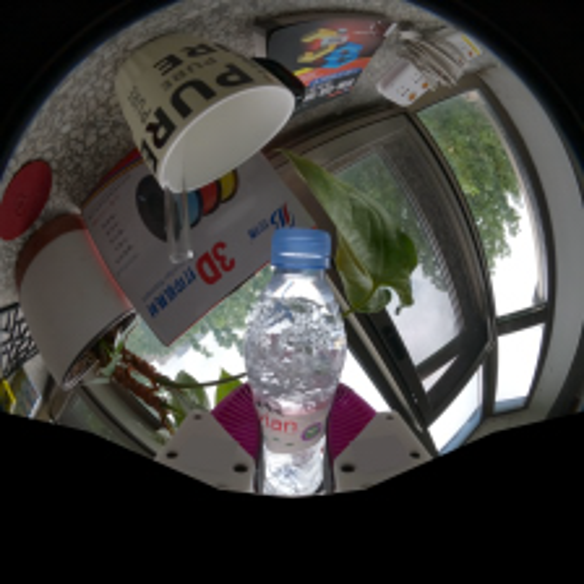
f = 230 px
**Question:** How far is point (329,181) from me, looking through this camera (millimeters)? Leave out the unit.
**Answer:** 174

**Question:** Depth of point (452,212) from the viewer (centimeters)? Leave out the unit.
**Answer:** 59.2

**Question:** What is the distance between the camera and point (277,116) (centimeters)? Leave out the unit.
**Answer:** 10.7

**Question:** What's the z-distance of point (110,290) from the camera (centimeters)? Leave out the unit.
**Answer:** 17.9

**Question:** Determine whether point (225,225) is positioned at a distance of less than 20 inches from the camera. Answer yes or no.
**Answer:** yes

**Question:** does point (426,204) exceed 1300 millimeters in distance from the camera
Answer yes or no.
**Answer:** no

